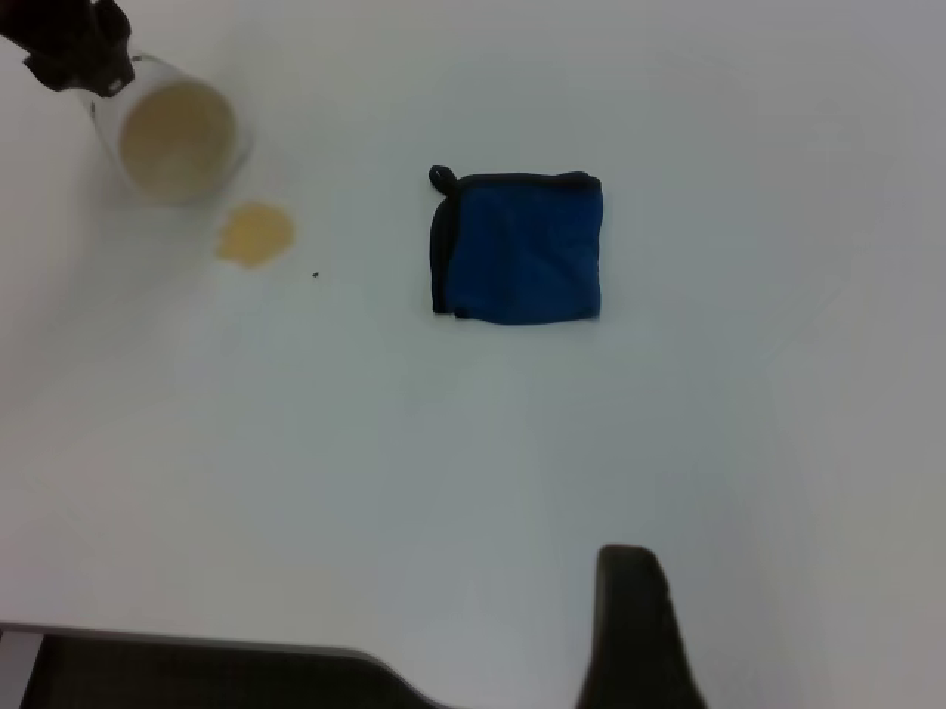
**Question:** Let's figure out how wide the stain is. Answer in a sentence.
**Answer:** The real width of the stain is roughly 5.0 cm.

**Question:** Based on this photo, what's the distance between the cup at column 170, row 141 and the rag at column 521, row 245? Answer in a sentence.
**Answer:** A straight line from the cup to the rag would be 25.1 cm long.

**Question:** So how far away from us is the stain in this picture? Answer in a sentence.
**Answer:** From where the picture was taken, the stain is about 60.7 cm away.

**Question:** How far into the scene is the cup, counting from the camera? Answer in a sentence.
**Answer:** In this image, the depth of the cup is roughly 61.7 cm.

